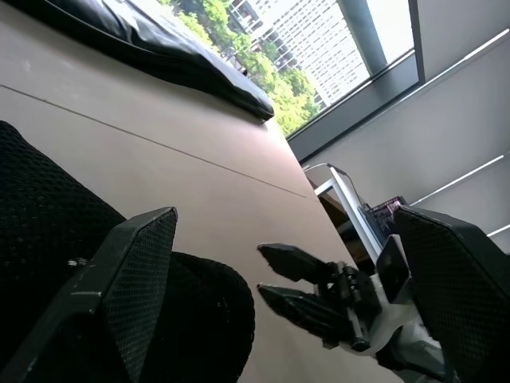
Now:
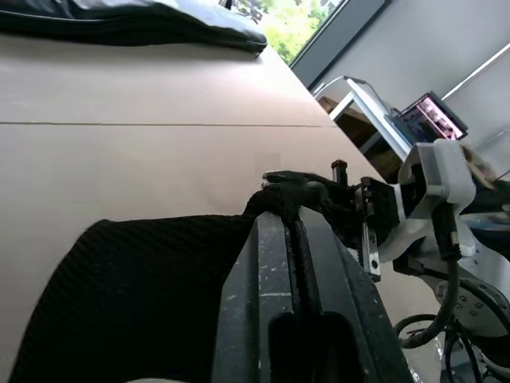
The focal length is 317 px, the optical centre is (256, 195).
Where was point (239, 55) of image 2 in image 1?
[249, 117]
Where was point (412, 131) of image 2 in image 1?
[380, 227]
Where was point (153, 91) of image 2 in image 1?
[177, 122]
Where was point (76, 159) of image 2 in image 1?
[105, 155]
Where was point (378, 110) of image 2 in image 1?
[352, 201]
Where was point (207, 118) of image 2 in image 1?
[217, 159]
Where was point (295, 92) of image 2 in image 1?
[290, 163]
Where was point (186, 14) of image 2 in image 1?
[217, 70]
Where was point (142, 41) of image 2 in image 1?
[176, 80]
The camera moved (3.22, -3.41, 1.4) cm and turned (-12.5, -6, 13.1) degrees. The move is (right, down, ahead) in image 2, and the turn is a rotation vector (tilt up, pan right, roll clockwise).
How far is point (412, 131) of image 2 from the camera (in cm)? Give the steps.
Same point in image 1: (380, 227)
Lens distortion: small
With the camera's turn undone = (380, 227) rotated by (12.5, 6, -13.1) degrees = (418, 123)
Shift in y = 123 - 131 = -8 px, too small to triangulate
Estimated depth ≈ 147.2 cm
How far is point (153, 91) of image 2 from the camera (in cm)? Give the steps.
Same point in image 1: (177, 122)
Lens distortion: small
With the camera's turn undone = (177, 122) rotated by (12.5, 6, -13.1) degrees = (184, 65)
Shift in x = 184 - 153 = 31 px
Pixels from centre = 184 - 256 = -72 px
Depth = (focal length * move right - pixels from centre * move ahead) / shift = (317 * 3.22 - (-72) * 1.4) / 31 = (1020.74 - (-100.8)) / 31 = 1121.54 / 31 = 36.2 cm
